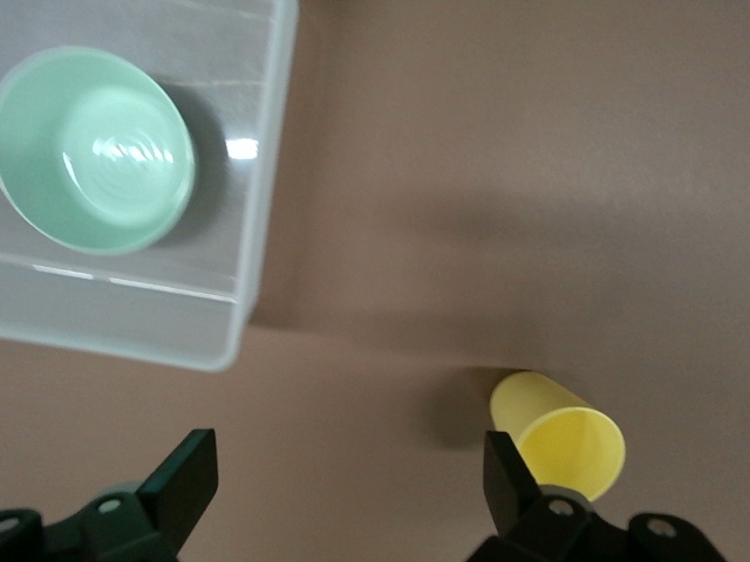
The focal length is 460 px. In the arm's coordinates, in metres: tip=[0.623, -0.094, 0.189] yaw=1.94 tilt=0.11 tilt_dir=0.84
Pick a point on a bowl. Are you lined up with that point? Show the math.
Bowl: pixel (97, 158)
Going straight down, the gripper lands at: (352, 320)
Error right in the picture ~ -0.176 m
Error up in the picture ~ 0.124 m
Picture right, in the arm's axes = (cos(yaw), sin(yaw)) = (cos(1.94), sin(1.94)) = (-0.361, 0.933)
Picture up, in the arm's axes = (-sin(yaw), cos(yaw)) = (-0.933, -0.361)
Move = error right * picture right + error up * picture up = -0.176 * (-0.361, 0.933) + 0.124 * (-0.933, -0.361) = (-0.052, -0.209) m
New position = tip + move = (0.623, -0.094) + (-0.052, -0.209) = (0.571, -0.303) m
Distance to move = sqrt((-0.052)**2 + (-0.209)**2) = 0.215 m
Lined up (within 0.02 m)? 0.215 >= 0.02, so no
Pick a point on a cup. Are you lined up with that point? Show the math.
Cup: pixel (571, 445)
Going straight down, the gripper lands at: (352, 320)
Error right in the picture ~ 0.168 m
Error up in the picture ~ -0.099 m
Picture right, in the arm's axes = (cos(yaw), sin(yaw)) = (cos(1.94), sin(1.94)) = (-0.361, 0.933)
Picture up, in the arm's axes = (-sin(yaw), cos(yaw)) = (-0.933, -0.361)
Move = error right * picture right + error up * picture up = 0.168 * (-0.361, 0.933) + (-0.099) * (-0.933, -0.361) = (0.032, 0.192) m
New position = tip + move = (0.623, -0.094) + (0.032, 0.192) = (0.655, 0.098) m
Distance to move = sqrt(0.032**2 + 0.192**2) = 0.195 m
Lined up (within 0.02 m)? 0.195 >= 0.02, so no
